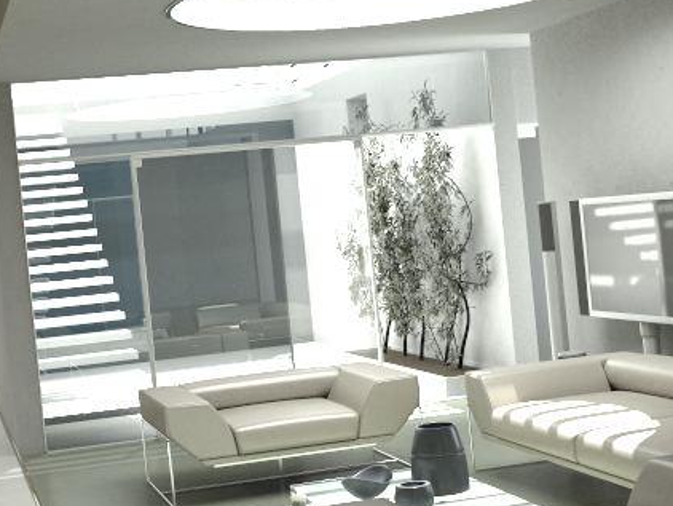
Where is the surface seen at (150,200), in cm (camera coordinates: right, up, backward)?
(-137, 39, -1039)

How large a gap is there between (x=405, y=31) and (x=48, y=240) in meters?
3.01

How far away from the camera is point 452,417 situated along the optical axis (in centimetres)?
1017

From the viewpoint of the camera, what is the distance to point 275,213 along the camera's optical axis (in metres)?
10.7

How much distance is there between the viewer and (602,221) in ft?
29.9

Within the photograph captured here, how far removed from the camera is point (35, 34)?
7898mm

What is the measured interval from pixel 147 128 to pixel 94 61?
1097 mm

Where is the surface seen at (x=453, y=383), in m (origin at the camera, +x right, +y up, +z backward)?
(0.92, -1.03, -11.23)

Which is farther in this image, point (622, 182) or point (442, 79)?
point (442, 79)

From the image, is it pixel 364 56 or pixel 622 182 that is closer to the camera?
pixel 622 182

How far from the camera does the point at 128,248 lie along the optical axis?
10.4 m

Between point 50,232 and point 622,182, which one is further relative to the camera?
point 50,232

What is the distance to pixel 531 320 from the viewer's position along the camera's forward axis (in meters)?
11.3

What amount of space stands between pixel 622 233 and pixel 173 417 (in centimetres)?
307

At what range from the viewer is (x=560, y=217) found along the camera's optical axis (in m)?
10.2

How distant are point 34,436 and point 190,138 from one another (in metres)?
2.47

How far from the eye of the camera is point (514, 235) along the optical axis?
11248 millimetres

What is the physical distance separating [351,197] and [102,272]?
1.98 metres

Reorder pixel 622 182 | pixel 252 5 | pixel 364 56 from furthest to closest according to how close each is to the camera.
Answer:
pixel 364 56 > pixel 622 182 > pixel 252 5

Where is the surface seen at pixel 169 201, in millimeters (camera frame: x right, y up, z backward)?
(-1237, 379, -10436)

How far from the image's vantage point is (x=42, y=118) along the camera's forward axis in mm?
10215

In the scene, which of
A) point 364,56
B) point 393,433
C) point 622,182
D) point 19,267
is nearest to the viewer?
point 393,433

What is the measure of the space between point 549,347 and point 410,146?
2.56m
